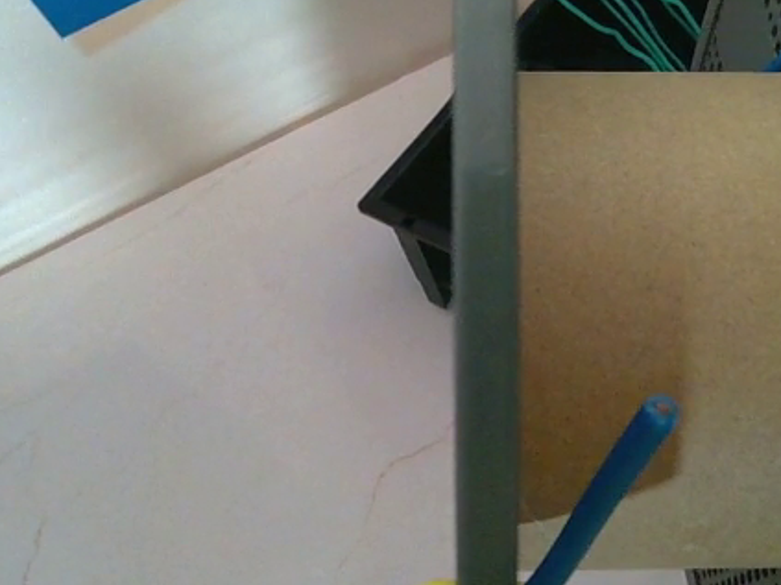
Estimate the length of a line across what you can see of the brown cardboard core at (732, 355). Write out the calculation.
Real size ≈ 7.4 cm
Opposite edges: (732, 74), (732, 567)
Size in pixels = 567 - 74 = 493 px
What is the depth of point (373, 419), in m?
0.413
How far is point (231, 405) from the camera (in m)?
0.439
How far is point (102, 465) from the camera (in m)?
0.437
